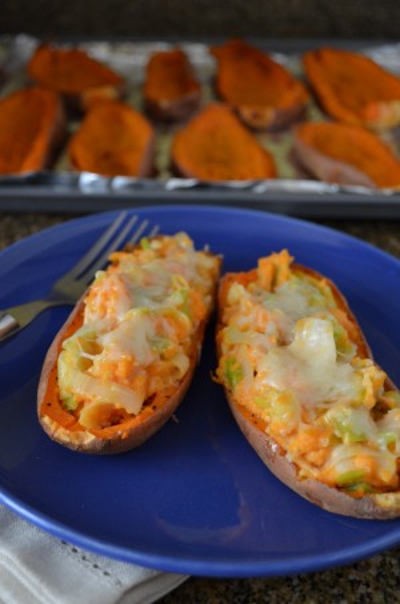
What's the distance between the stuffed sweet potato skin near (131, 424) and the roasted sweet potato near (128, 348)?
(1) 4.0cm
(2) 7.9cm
1

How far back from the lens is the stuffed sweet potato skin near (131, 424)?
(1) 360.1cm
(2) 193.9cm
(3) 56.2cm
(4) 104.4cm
3

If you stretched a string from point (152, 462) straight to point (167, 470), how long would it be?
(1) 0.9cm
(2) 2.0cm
1

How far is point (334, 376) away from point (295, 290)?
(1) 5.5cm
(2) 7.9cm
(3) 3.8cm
2

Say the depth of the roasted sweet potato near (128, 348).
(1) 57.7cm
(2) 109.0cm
1

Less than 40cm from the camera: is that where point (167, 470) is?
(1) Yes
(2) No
2

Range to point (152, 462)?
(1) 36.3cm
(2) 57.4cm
2

